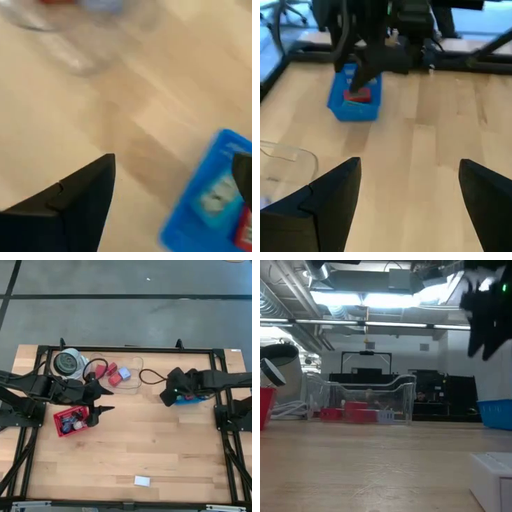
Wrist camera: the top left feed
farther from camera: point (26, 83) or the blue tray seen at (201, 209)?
My answer is point (26, 83).
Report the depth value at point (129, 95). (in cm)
I'd say 26.7 centimeters.
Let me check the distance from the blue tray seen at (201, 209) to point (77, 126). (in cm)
Roughly 16.1 centimeters.
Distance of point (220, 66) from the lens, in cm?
Maybe 26.5 centimeters.
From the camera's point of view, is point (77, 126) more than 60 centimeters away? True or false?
false
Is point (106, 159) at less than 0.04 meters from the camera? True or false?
false
